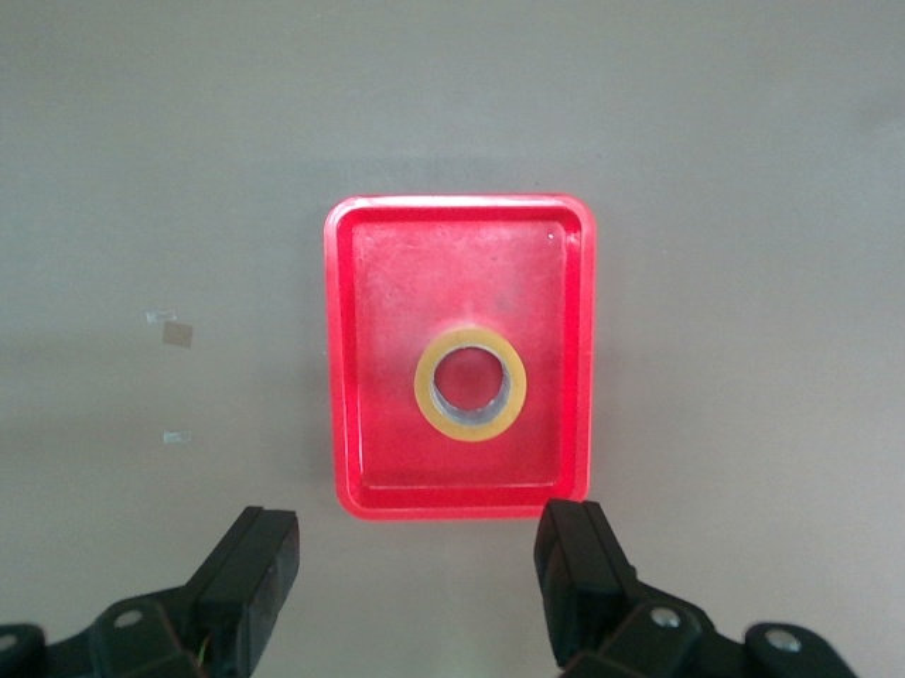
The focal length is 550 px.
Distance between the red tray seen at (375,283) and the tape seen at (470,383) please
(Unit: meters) 0.145
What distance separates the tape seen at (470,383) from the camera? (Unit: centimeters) 58.3
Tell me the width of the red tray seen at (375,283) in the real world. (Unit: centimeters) 26.5
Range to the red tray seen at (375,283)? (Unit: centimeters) 56.5
